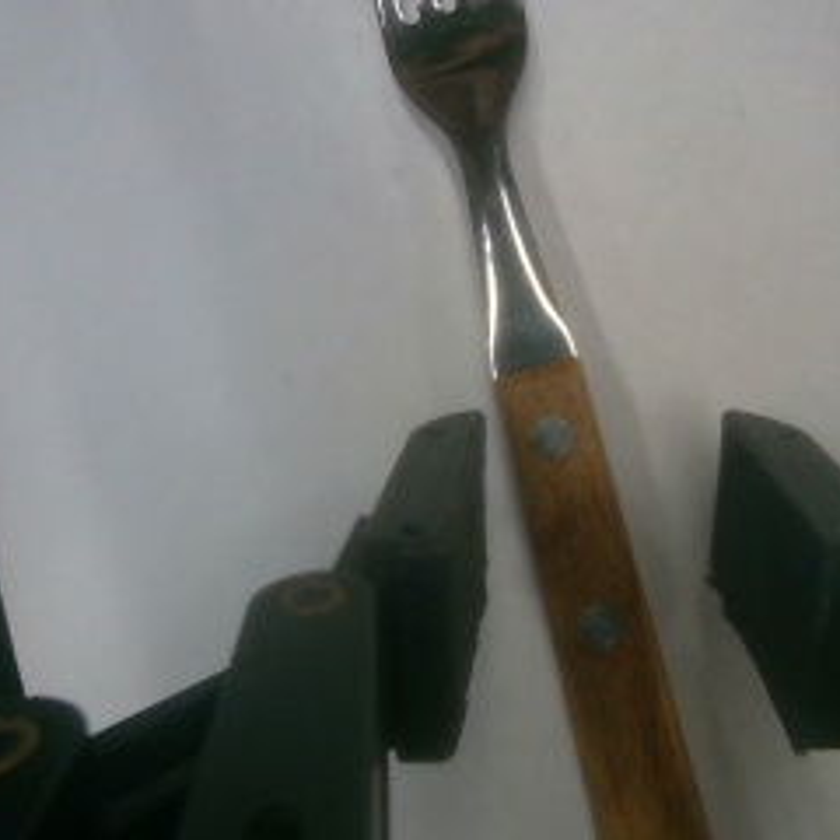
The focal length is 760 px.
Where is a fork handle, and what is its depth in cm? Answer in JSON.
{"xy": [645, 806], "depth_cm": 10.3}
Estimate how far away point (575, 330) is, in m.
0.121
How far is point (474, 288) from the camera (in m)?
0.124
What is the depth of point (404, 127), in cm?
12.8
